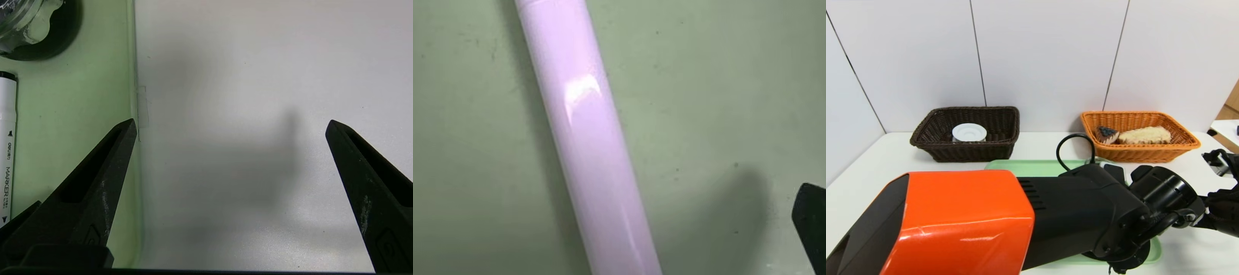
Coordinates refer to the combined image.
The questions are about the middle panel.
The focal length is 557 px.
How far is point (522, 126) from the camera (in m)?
0.142
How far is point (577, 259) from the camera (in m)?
0.145
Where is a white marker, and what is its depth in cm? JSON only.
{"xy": [598, 171], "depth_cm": 13.1}
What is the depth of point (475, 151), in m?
0.143
